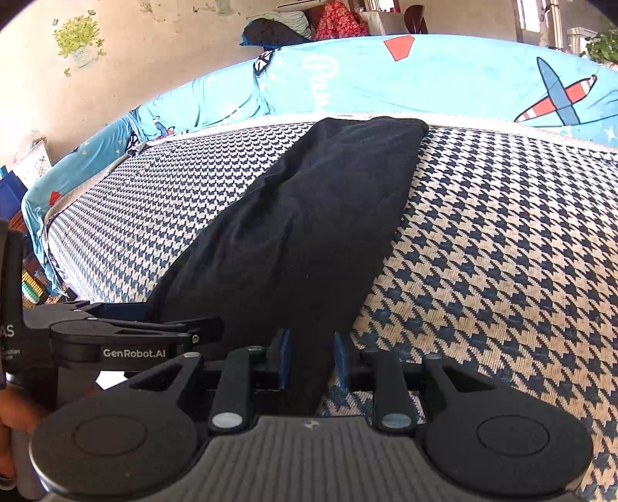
Input: Do you think the spot at [482, 265] or the spot at [520, 77] is closer to the camera?
Output: The spot at [482, 265].
Input: Checking: how far is the spot at [141, 98] from my camera right now?
Output: 1.478m.
Input: is the spot at [360, 60] behind the spot at [500, 228] depth-wise
(yes/no)
Output: Yes.
